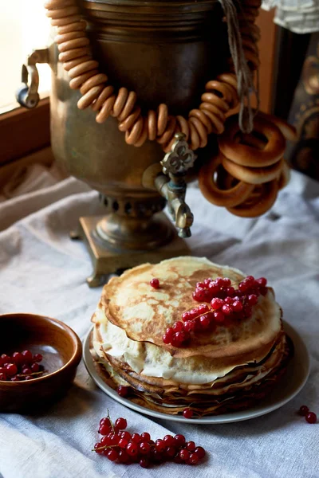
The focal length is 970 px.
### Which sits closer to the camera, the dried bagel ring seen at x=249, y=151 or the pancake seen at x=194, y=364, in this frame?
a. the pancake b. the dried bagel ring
a

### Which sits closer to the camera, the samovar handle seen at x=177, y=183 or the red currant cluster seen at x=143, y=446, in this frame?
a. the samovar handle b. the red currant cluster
b

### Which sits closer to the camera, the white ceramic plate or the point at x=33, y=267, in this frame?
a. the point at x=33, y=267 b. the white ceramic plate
b

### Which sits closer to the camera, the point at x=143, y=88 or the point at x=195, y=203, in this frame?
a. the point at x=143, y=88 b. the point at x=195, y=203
a

